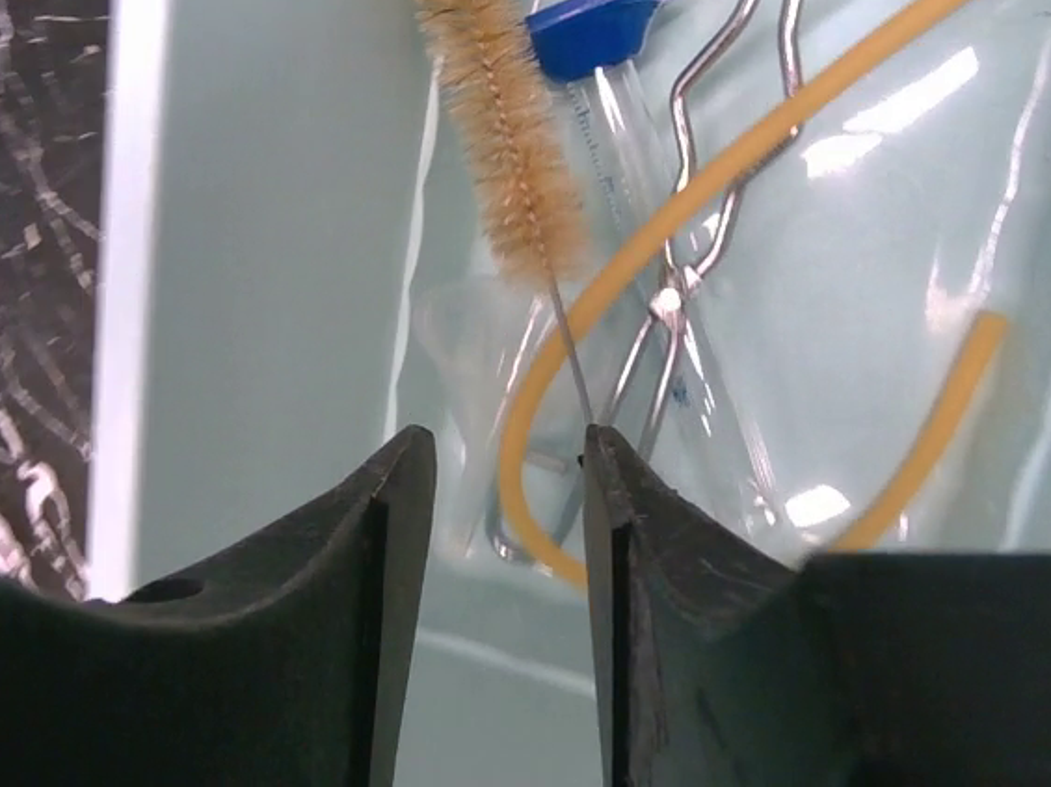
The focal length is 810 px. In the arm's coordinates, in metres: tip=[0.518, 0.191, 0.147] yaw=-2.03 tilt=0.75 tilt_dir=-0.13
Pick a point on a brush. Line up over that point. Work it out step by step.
Brush: at (501, 99)
Going straight down, the gripper lands at: (621, 345)
Error right in the picture ≈ -0.020 m
Error up in the picture ≈ 0.069 m
Picture right, in the arm's axes = (cos(yaw), sin(yaw)) = (cos(-2.03), sin(-2.03)) = (-0.443, -0.896)
Picture up, in the arm's axes = (-sin(yaw), cos(yaw)) = (0.896, -0.443)
Move = error right · picture right + error up · picture up = -0.020 · (-0.443, -0.896) + 0.069 · (0.896, -0.443) = (0.071, -0.013) m
Goal = tip + move = (0.518, 0.191) + (0.071, -0.013) = (0.589, 0.178) m
Distance to move = √(0.071² + (-0.013)²) = 0.072 m
Lined up before moving (within 0.02 m)? 0.072 ≥ 0.02, so no
